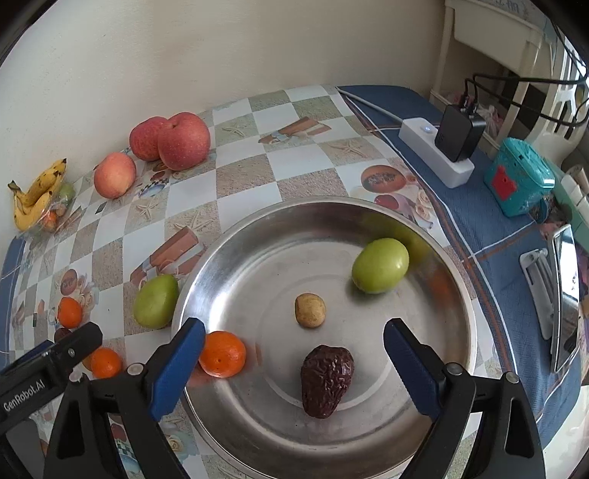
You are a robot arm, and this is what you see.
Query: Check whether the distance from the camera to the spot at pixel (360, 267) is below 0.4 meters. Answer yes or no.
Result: Yes
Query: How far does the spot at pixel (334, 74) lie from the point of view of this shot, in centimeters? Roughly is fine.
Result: 37 centimeters
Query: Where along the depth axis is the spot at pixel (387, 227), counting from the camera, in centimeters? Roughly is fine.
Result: 19 centimeters
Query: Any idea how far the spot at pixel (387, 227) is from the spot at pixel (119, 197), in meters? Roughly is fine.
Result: 0.36 meters
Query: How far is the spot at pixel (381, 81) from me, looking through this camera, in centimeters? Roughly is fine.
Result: 39 centimeters
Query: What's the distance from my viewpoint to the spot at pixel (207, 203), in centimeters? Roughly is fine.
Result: 24 centimeters
